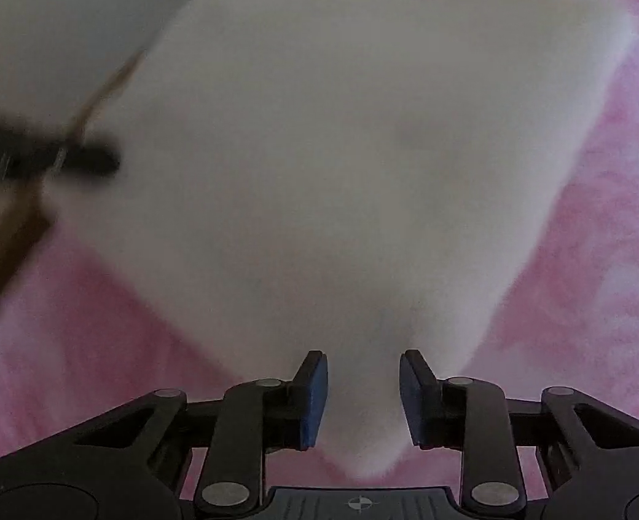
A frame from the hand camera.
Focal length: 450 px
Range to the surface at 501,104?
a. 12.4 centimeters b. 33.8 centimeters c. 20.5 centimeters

c.

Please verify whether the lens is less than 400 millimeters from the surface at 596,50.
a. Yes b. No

a.

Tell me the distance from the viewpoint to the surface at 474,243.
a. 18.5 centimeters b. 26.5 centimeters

a.

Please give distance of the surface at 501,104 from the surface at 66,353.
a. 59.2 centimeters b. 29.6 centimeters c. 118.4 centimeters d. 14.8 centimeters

b.

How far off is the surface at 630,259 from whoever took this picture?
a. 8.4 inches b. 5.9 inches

a.

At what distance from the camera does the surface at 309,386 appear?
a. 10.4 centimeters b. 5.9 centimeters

a.

